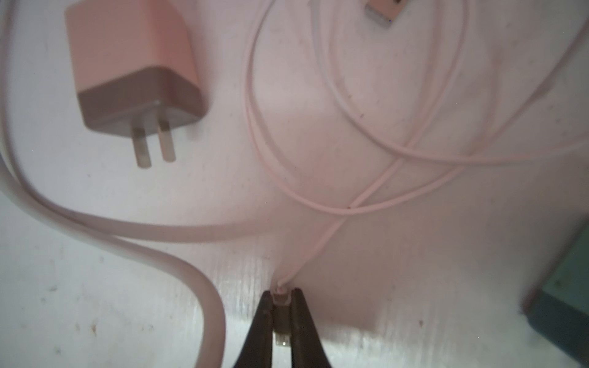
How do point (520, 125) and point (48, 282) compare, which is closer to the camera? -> Point (520, 125).
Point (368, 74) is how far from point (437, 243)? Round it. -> 3 inches.
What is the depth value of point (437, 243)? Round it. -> 3 inches.
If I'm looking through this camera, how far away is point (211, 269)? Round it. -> 4 inches.
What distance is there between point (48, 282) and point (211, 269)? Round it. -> 4 inches.
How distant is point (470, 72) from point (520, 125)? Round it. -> 1 inch.
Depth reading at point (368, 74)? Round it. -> 3 inches.
